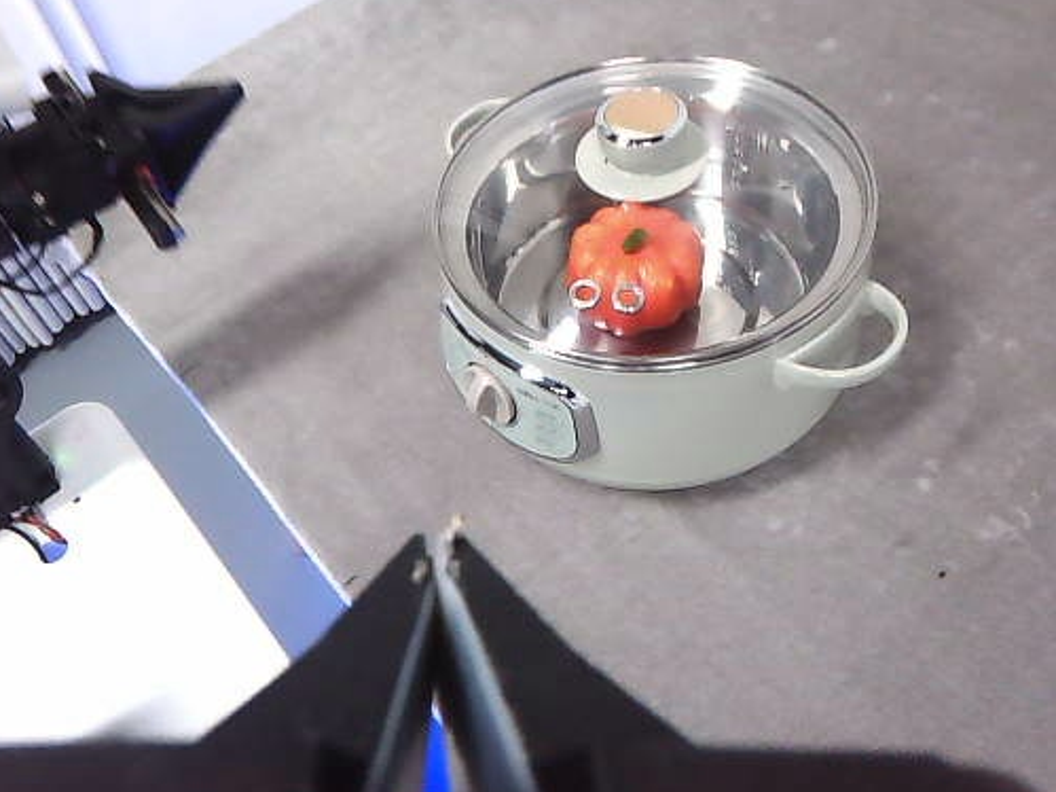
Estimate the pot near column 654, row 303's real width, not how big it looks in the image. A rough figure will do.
0.24 meters
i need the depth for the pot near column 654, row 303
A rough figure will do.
0.55 meters
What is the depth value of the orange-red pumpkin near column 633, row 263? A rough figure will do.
0.55 meters
